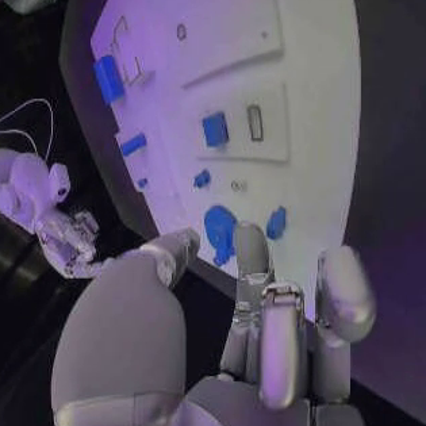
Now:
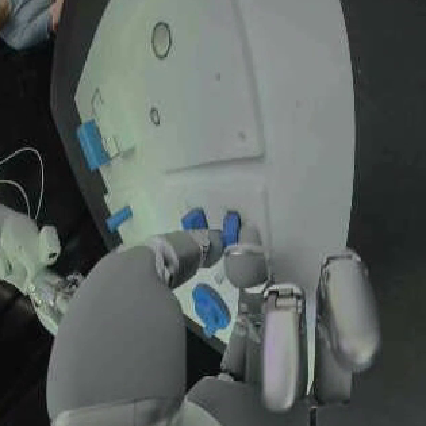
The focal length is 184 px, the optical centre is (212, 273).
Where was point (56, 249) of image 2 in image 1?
[66, 185]
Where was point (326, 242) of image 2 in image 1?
[340, 130]
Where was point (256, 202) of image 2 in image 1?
[275, 94]
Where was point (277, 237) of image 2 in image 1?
[295, 130]
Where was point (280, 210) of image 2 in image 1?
[297, 102]
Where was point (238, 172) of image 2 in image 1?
[259, 72]
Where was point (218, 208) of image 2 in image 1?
[238, 106]
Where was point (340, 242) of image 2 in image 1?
[353, 129]
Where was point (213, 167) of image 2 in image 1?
[234, 70]
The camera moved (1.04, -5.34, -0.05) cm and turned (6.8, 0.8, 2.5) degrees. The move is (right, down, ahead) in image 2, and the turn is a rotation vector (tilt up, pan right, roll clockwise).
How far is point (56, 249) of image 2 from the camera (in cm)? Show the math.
In image 1: (66, 185)
Lens distortion: too large to triangulate
Depth by eye ~ 26.2 cm
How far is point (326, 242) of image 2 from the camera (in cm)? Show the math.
In image 1: (340, 130)
Lens distortion: too large to triangulate
Depth by eye ~ 10.1 cm
